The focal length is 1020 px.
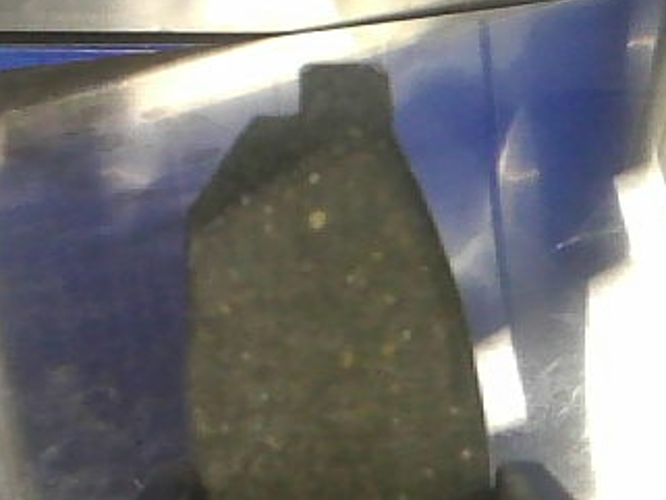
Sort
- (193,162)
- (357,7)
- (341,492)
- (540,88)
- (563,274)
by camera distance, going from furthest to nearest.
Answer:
(357,7) → (540,88) → (193,162) → (563,274) → (341,492)

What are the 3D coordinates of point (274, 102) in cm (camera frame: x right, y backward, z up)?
(-3.6, -63.4, 9.0)

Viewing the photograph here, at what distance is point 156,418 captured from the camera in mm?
439

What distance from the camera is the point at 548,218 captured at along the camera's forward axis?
1.809 ft

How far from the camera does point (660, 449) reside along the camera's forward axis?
0.433 meters

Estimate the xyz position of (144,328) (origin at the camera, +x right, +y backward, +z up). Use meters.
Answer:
(-0.088, -0.480, -0.037)

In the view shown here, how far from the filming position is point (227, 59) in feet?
2.207

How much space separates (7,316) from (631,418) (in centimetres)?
28.9

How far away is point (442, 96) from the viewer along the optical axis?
646 mm

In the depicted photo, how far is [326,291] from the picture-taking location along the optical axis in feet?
0.371

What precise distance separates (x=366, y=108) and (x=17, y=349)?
0.385m

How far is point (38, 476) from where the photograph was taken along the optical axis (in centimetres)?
41.6

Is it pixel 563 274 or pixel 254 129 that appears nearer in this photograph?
pixel 254 129

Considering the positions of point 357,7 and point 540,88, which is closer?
point 540,88

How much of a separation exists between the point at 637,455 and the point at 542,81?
305mm

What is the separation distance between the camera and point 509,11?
740 millimetres

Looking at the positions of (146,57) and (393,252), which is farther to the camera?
(146,57)

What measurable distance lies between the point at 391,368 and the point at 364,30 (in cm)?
62.2

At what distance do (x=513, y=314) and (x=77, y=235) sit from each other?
22.5 centimetres

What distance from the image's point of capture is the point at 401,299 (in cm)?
11.2

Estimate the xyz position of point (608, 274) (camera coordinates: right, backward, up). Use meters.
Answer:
(0.139, -0.517, -0.013)

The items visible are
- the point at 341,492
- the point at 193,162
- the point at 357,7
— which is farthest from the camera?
the point at 357,7
